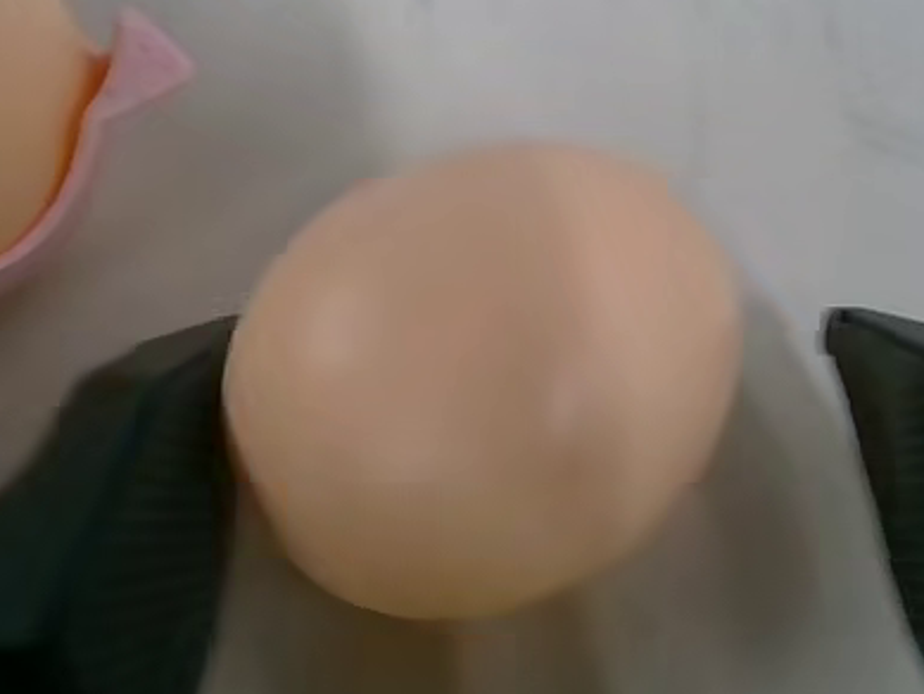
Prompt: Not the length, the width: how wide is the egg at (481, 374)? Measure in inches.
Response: 1.8

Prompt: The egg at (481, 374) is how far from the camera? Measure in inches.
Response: 2.9

